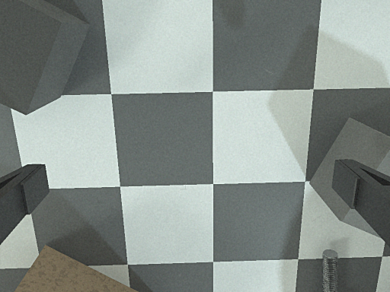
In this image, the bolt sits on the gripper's right.
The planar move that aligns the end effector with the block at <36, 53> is 56 mm left and 43 mm up.
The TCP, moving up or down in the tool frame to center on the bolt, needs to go 75 mm down.
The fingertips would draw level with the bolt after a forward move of 40 mm.
